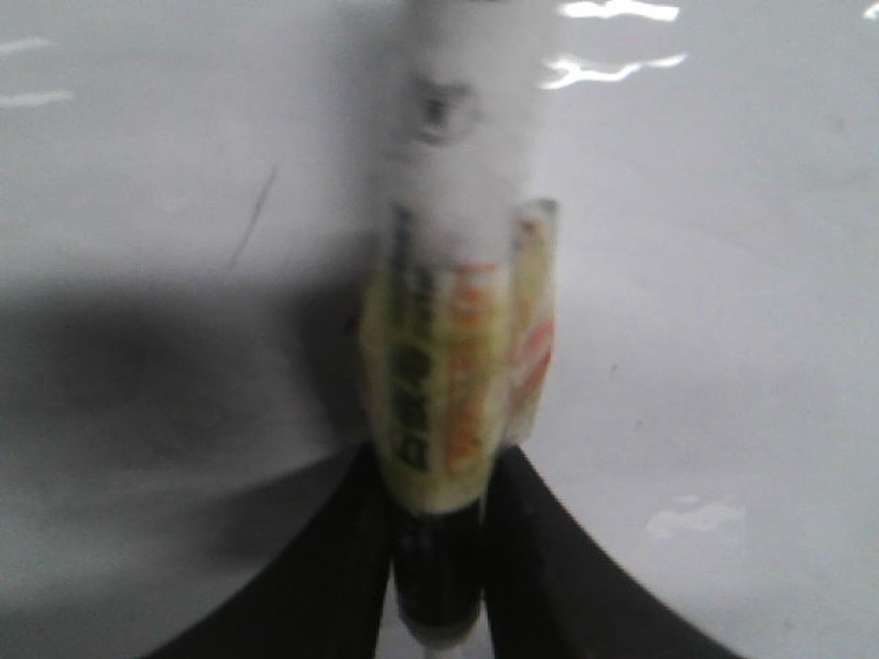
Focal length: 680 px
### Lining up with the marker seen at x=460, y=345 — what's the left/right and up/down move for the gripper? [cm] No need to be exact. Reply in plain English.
I'd say 0 centimeters right and 4 centimeters up.

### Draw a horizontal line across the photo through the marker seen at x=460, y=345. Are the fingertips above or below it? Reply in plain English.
The fingertips appear below the marker seen at x=460, y=345 in the photo.

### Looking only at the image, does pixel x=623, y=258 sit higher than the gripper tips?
Yes.

